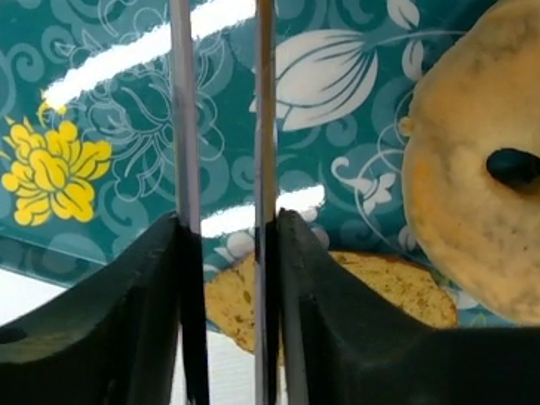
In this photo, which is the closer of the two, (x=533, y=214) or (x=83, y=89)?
(x=533, y=214)

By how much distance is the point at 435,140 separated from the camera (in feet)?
0.614

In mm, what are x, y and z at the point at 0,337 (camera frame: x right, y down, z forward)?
(-34, 17, 74)

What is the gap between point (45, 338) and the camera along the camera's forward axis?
0.073m

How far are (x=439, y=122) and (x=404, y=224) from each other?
56mm

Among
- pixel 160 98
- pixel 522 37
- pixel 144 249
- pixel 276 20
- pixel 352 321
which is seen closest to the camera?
pixel 352 321

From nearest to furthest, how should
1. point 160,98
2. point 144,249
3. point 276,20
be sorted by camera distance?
point 144,249 → point 276,20 → point 160,98

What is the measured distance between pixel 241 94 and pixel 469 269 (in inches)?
3.98

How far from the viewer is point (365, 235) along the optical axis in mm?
234

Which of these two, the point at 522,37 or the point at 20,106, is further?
the point at 20,106

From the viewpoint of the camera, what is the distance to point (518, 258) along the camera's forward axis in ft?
0.604

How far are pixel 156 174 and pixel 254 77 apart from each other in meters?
0.059

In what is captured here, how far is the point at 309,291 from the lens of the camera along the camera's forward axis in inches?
3.71

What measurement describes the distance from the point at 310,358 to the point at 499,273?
0.469 ft

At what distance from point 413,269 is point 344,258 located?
2.5cm

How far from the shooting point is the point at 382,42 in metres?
0.201

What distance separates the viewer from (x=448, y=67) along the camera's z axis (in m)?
0.177

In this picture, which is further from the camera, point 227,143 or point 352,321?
point 227,143

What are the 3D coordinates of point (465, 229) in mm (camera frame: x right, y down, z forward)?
(63, 8, 193)

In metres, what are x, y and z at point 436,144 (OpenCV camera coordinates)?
(0.053, -0.019, 0.187)

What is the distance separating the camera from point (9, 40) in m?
0.226

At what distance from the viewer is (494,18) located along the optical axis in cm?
16.3

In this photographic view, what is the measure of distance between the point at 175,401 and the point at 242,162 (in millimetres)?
134
